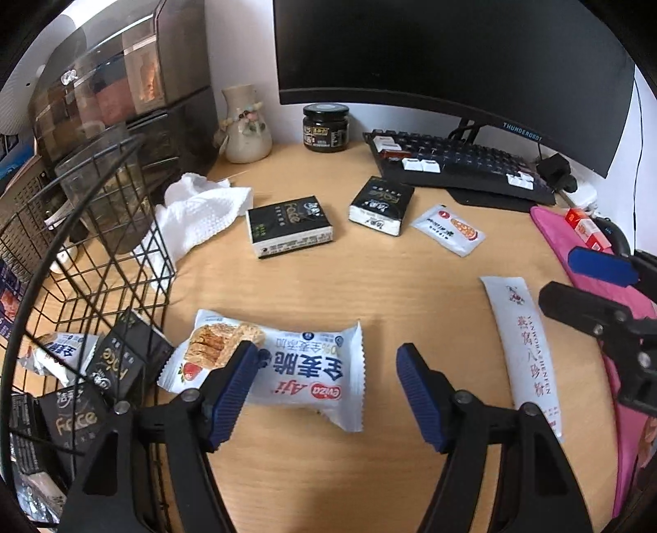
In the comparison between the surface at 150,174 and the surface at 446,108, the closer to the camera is the surface at 446,108.
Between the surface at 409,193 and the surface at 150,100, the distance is 11.0 inches.
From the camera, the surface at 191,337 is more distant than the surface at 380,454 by 0.9 inches.
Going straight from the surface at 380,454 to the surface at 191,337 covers 5.0 inches.
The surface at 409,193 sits 8.7 inches from the camera.
